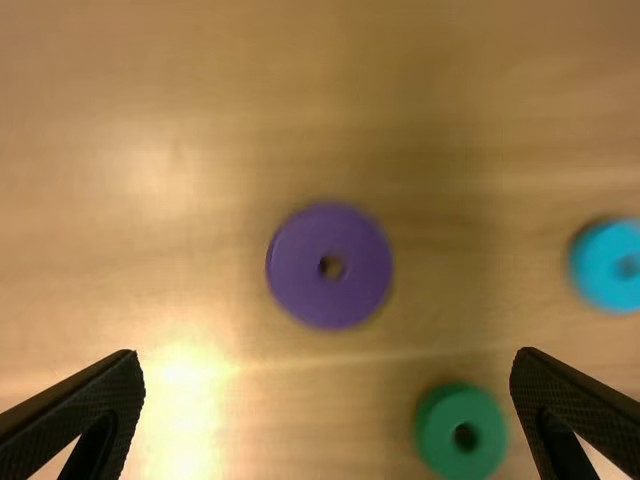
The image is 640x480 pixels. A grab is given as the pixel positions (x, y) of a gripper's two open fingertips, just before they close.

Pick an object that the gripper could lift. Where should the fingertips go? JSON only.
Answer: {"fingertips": [[318, 198], [338, 340]]}

